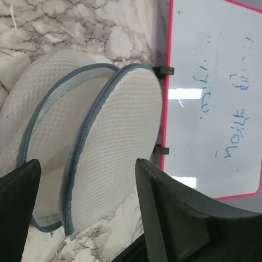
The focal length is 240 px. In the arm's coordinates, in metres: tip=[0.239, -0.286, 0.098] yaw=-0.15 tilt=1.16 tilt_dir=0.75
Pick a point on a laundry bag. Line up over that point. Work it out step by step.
Laundry bag: at (83, 131)
Going straight down, the gripper lands at: (75, 161)
Offset right in the picture ≈ 0.004 m
Offset up in the picture ≈ 0.019 m
Picture right, in the arm's axes = (cos(yaw), sin(yaw)) = (cos(-0.15), sin(-0.15)) = (0.989, -0.149)
Picture up, in the arm's axes = (-sin(yaw), cos(yaw)) = (0.149, 0.989)
Move = offset right · picture right + offset up · picture up = 0.004 · (0.989, -0.149) + 0.019 · (0.149, 0.989) = (0.007, 0.018) m
New position = tip + move = (0.239, -0.286) + (0.007, 0.018) = (0.246, -0.268) m
Distance to move = √(0.007² + 0.018²) = 0.019 m
Lined up already (within 0.02 m)? 0.019 < 0.02, so yes
